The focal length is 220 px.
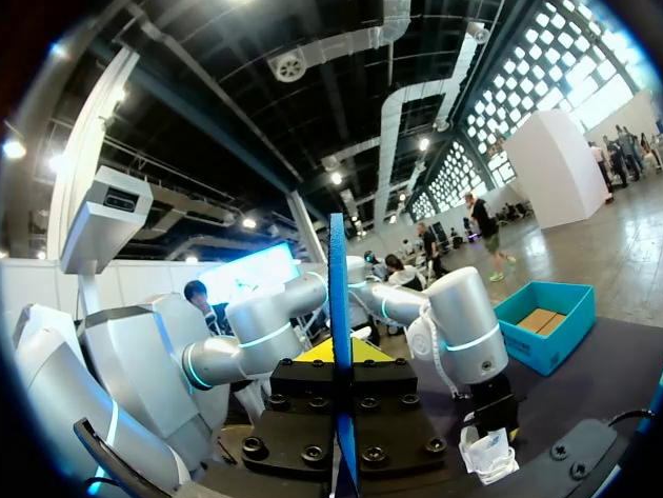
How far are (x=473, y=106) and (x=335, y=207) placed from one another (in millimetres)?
6178

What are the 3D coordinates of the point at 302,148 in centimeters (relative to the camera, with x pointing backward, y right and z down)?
(-569.9, -83.0, -277.8)

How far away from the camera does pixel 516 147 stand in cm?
378.1

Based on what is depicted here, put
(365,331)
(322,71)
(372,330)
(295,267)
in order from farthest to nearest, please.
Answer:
(322,71) > (372,330) > (365,331) > (295,267)

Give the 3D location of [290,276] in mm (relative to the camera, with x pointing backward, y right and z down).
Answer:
(-2223, -414, 276)

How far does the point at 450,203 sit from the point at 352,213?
366.6 cm

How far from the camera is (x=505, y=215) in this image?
561.0cm

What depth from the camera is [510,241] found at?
434.4cm

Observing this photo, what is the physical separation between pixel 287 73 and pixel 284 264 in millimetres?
4005

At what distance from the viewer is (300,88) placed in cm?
387.9

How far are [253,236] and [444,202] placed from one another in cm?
677.7

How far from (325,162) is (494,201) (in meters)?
5.70

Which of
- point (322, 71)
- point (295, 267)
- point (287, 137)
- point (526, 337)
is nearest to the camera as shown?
point (526, 337)

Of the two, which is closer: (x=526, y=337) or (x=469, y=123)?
(x=526, y=337)

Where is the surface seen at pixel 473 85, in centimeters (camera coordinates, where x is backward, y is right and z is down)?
(-430.8, 416.1, -505.8)

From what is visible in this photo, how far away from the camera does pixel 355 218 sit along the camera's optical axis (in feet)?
24.82

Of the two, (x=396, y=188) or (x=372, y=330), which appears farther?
(x=396, y=188)

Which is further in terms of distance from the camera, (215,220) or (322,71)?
(215,220)

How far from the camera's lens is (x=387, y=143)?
601.3 cm

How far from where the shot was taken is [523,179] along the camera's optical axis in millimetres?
3994

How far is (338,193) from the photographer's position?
751.1cm

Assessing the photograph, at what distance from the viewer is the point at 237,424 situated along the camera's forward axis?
2.04 metres

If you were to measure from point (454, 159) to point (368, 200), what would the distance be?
3580mm
